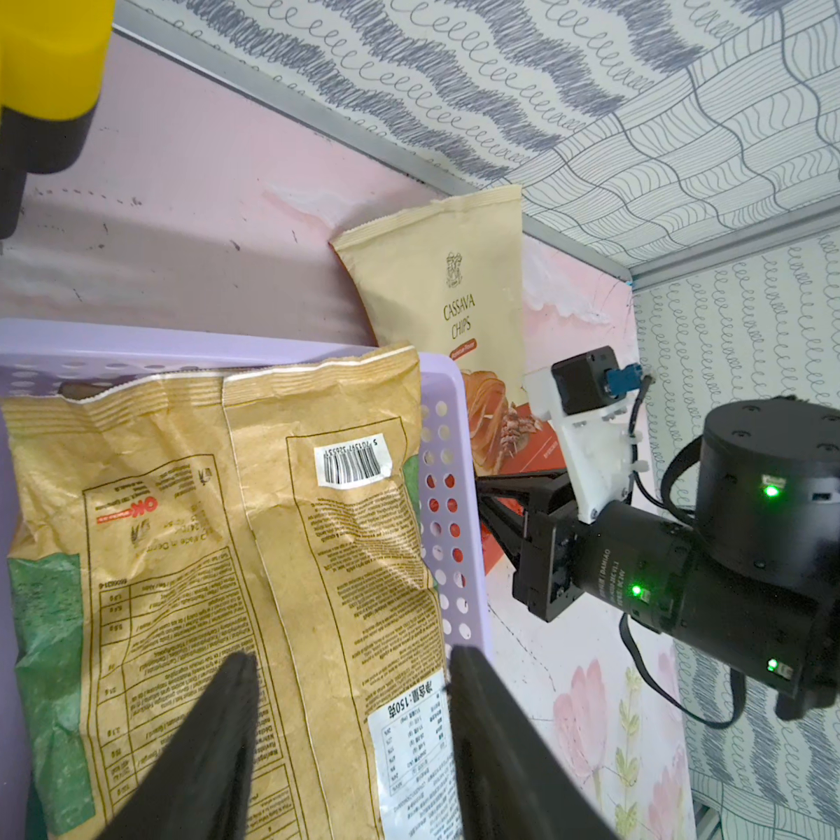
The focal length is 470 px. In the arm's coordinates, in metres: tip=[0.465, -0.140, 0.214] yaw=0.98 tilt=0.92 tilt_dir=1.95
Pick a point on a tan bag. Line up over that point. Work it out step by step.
Tan bag: pixel (430, 260)
Spot straight below the gripper: (166, 605)
Error right in the image: about 0.206 m
Error up in the image: about 0.238 m
Image right, in the arm's axes = (cos(yaw), sin(yaw)) = (cos(0.98), sin(0.98)) = (0.557, 0.830)
Image up, in the arm's axes = (-sin(yaw), cos(yaw)) = (-0.830, 0.557)
Move = error right * image right + error up * image up = 0.206 * (0.557, 0.830) + 0.238 * (-0.830, 0.557) = (-0.083, 0.304) m
New position = tip + move = (0.465, -0.140) + (-0.083, 0.304) = (0.382, 0.164) m
Length of the move = sqrt((-0.083)^2 + 0.304^2) = 0.315 m
Lined up to begin with (within 0.02 m)? 0.315 >= 0.02, so no
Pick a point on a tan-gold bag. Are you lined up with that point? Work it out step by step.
Tan-gold bag: pixel (323, 424)
Spot straight below the gripper: (166, 605)
Error right in the image: about 0.068 m
Error up in the image: about 0.078 m
Image right, in the arm's axes = (cos(yaw), sin(yaw)) = (cos(0.98), sin(0.98)) = (0.557, 0.830)
Image up, in the arm's axes = (-sin(yaw), cos(yaw)) = (-0.830, 0.557)
Move = error right * image right + error up * image up = 0.068 * (0.557, 0.830) + 0.078 * (-0.830, 0.557) = (-0.027, 0.100) m
New position = tip + move = (0.465, -0.140) + (-0.027, 0.100) = (0.438, -0.040) m
Length of the move = sqrt((-0.027)^2 + 0.100^2) = 0.104 m
Lined up (within 0.02 m)? 0.104 >= 0.02, so no
